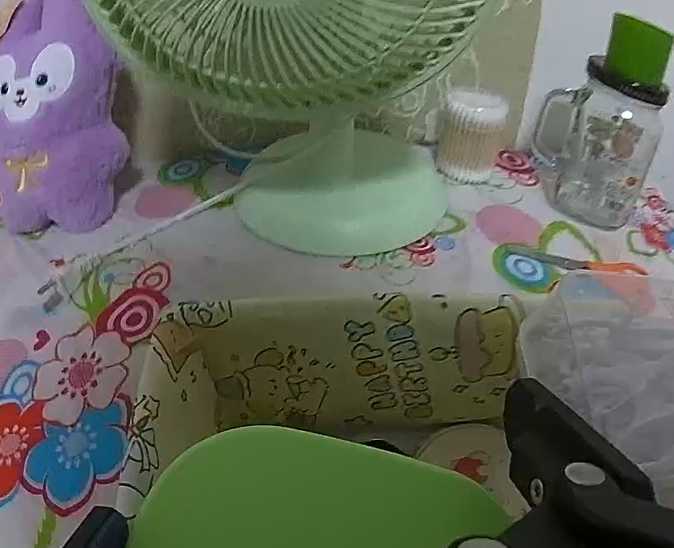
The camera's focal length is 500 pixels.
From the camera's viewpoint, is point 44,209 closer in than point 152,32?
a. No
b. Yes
a. No
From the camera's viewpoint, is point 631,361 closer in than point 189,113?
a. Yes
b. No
a. Yes
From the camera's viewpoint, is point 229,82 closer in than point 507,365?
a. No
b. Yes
a. No
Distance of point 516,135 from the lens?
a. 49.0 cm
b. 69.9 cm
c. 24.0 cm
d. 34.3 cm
a. 49.0 cm
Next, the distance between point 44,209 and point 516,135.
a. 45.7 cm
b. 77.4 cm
a. 45.7 cm
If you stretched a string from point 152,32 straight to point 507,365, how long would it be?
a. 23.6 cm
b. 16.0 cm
a. 23.6 cm
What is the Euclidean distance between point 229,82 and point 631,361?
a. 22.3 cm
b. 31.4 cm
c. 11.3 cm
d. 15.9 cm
a. 22.3 cm
